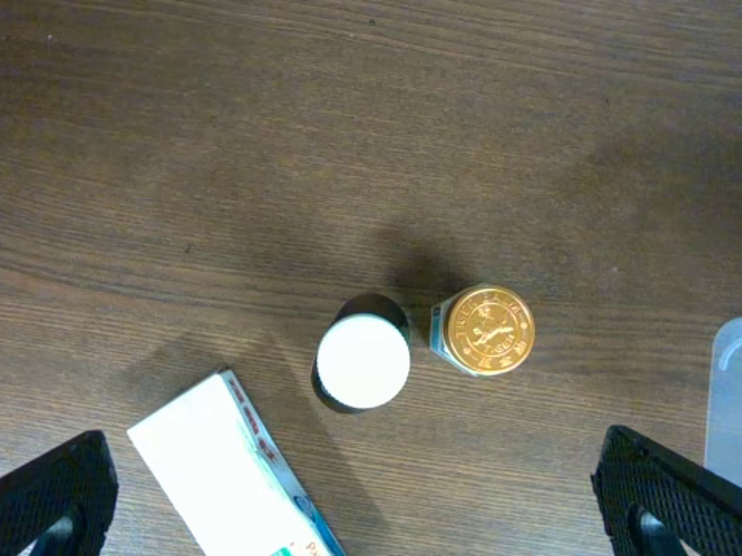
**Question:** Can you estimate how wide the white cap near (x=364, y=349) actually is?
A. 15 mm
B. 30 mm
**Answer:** B

